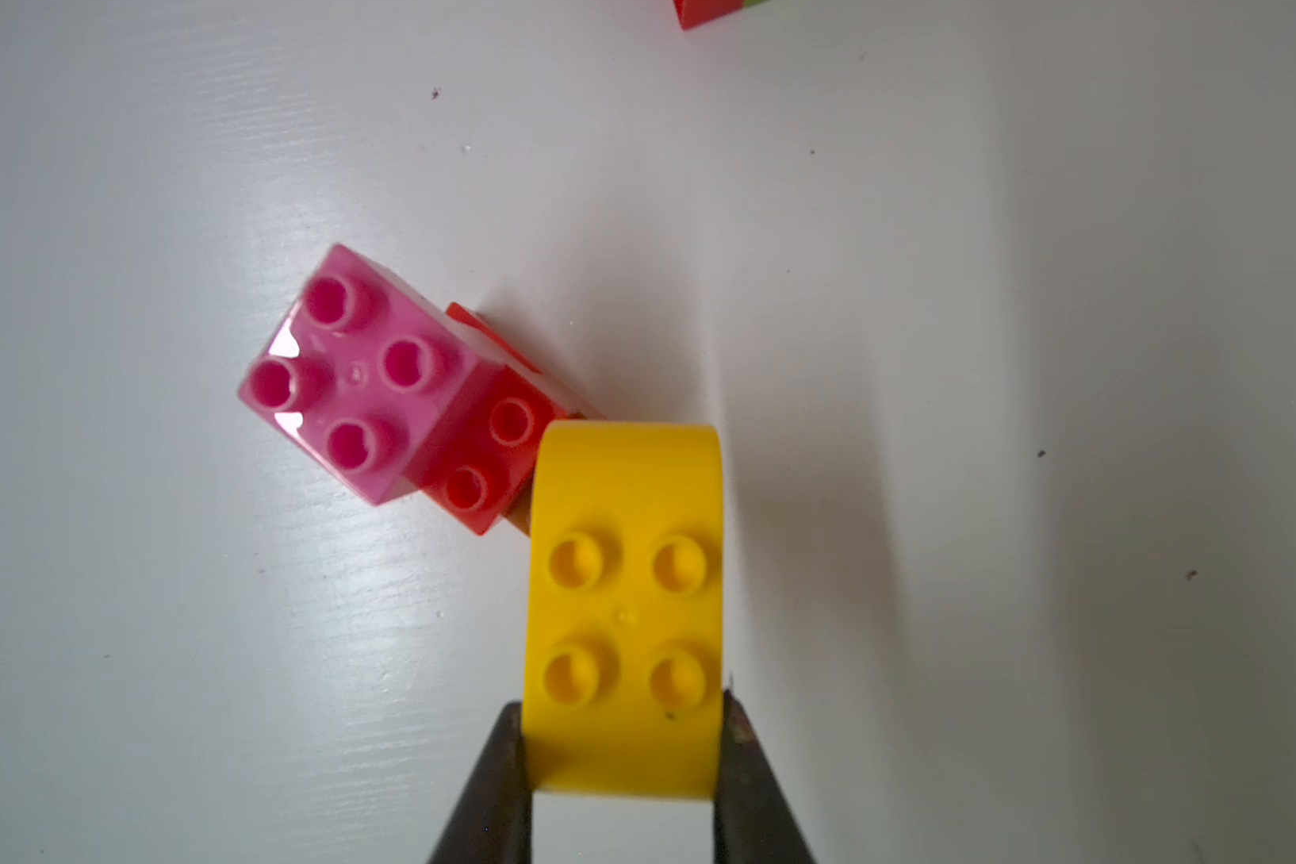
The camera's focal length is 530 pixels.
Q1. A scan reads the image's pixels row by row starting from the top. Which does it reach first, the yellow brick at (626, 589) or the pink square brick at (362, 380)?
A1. the pink square brick

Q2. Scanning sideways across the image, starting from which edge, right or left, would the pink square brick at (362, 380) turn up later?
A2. right

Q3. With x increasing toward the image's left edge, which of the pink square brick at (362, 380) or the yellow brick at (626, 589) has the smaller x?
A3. the yellow brick

